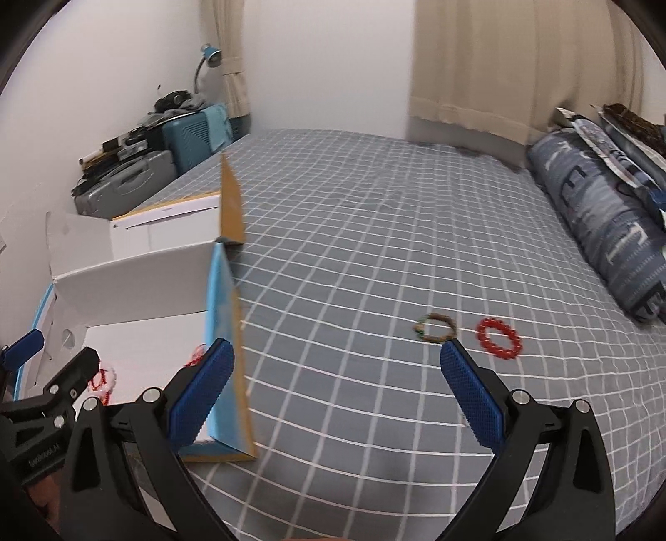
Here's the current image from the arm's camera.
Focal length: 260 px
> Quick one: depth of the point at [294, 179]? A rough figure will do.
Roughly 0.78 meters.
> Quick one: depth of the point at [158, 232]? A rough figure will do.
Roughly 0.45 meters.
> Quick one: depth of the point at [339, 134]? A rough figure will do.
Roughly 1.06 meters.
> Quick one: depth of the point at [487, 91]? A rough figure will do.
Roughly 0.68 meters.
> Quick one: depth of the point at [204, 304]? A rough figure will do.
Roughly 0.34 meters.
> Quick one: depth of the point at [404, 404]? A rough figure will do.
Roughly 0.25 meters.
